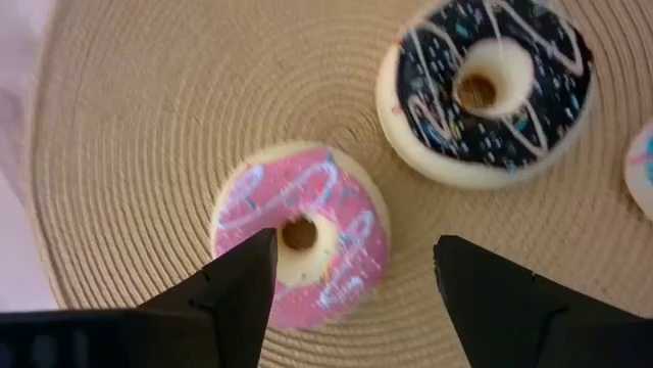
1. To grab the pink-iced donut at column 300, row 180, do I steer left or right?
Left.
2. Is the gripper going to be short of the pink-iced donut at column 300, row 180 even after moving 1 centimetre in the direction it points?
Yes.
